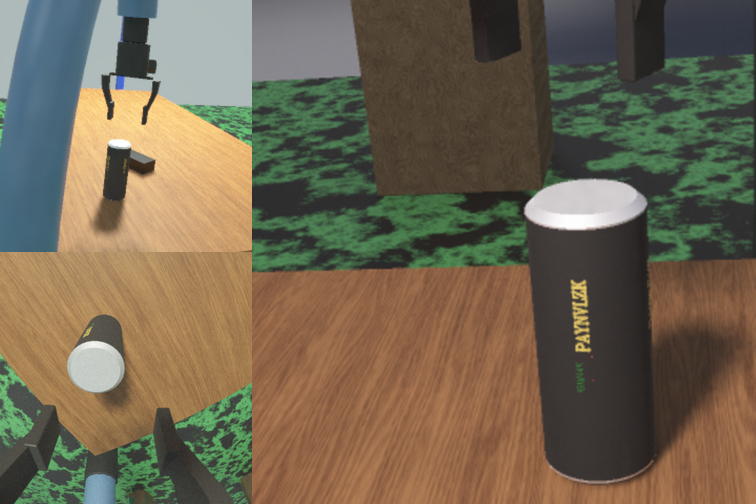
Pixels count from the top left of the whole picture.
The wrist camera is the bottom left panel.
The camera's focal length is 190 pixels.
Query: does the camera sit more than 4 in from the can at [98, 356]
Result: Yes
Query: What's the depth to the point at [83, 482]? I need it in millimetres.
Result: ~1953 mm
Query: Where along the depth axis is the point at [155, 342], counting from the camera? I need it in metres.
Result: ~0.300 m
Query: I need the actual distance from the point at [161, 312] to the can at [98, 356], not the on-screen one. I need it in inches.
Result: ~6.2 in
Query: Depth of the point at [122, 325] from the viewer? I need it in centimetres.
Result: ~28.5 cm
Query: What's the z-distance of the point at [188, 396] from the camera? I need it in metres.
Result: ~0.355 m
